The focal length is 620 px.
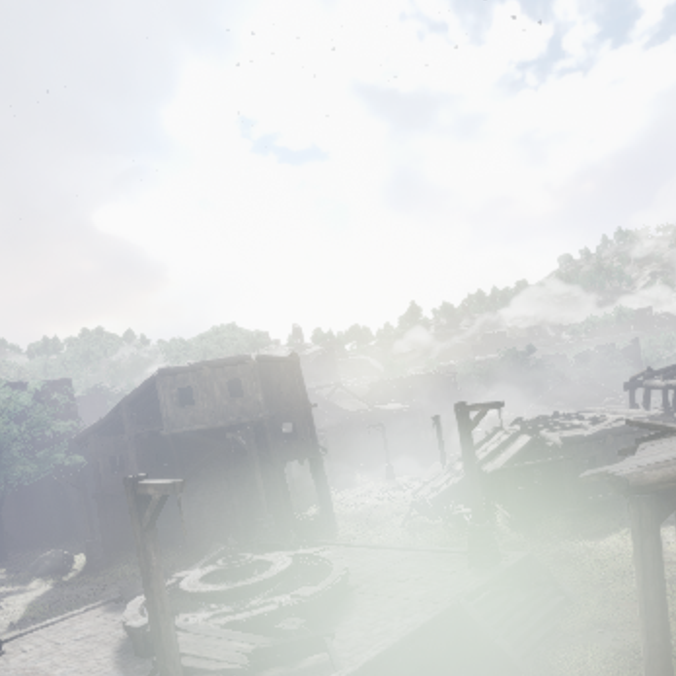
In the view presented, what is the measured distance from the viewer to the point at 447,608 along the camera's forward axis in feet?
46.3

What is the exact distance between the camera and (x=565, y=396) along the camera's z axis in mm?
74806

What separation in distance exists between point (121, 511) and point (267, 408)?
37.7 ft

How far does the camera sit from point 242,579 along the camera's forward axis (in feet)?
54.9

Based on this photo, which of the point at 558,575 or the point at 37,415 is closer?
the point at 558,575

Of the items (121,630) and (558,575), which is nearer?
(121,630)

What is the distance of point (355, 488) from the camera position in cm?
4868

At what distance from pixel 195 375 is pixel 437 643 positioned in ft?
66.9

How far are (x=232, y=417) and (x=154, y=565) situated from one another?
20.3m

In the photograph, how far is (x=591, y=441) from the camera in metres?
27.5

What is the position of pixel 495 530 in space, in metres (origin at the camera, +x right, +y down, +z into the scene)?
(6.98, 8.60, 26.02)

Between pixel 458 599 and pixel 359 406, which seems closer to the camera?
pixel 458 599

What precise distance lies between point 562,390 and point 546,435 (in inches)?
1955

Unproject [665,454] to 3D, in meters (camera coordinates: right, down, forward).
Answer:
(5.02, 1.82, 8.97)

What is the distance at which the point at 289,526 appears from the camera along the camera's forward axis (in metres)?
32.4

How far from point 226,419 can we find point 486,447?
14285 millimetres

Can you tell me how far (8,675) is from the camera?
1532 centimetres

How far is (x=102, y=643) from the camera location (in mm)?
16378

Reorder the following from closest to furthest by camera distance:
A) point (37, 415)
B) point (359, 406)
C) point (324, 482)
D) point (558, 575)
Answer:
point (558, 575)
point (324, 482)
point (37, 415)
point (359, 406)

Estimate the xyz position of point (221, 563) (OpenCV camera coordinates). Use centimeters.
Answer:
(-320, 636, 1691)

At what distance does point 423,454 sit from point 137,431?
46.0 metres

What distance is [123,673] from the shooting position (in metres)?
14.1

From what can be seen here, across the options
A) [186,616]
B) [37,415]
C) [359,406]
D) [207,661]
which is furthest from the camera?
[359,406]
